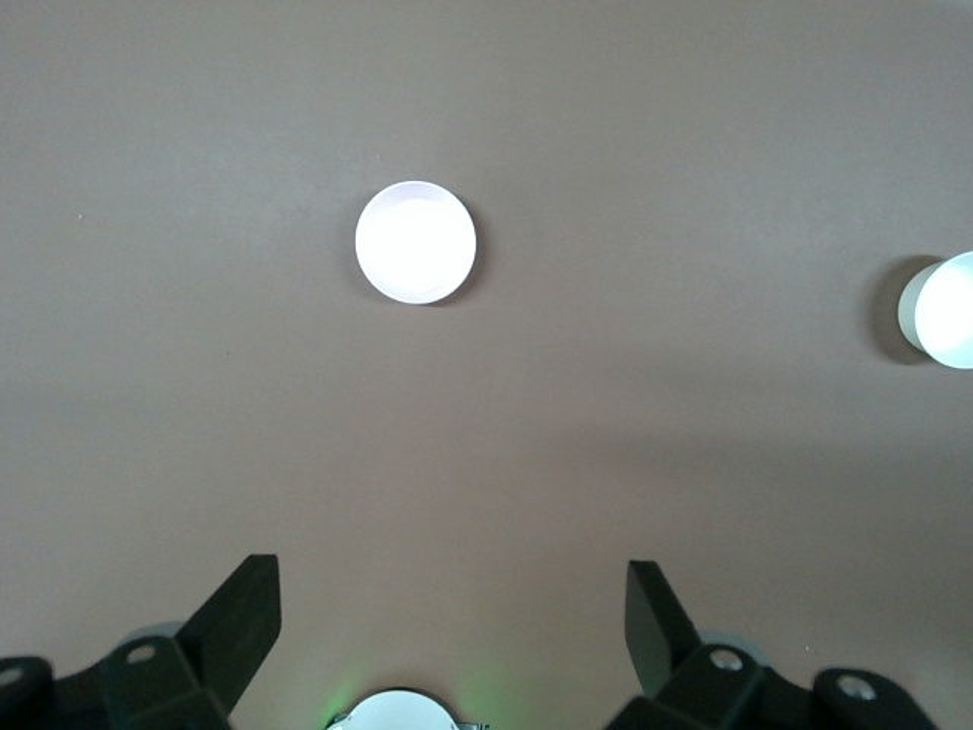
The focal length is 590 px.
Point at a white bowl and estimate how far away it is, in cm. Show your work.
Location: (946, 307)
Edges: (934, 265), (934, 359)
Span in pixels = 359 − 265 = 94 px
Real span ≈ 9.7 cm
Depth = focal length × real span / span in pixels = 590 × 9.7 / 94 = 60.9 cm
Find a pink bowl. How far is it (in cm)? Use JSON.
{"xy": [414, 242], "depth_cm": 61.3}
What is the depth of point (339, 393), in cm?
65.4
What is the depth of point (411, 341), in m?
0.644
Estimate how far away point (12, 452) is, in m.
0.666
